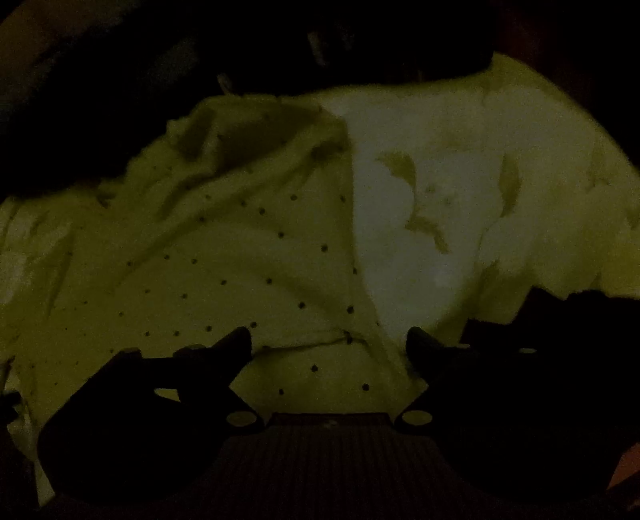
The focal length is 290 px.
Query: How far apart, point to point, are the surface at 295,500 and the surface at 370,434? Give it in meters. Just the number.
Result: 0.023
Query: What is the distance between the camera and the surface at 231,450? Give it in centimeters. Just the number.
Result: 4.8
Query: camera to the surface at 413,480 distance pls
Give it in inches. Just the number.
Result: 1.5
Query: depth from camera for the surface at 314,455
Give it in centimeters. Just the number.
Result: 4.8
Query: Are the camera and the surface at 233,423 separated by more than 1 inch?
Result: yes
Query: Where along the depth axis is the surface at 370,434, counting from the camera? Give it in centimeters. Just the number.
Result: 5.4
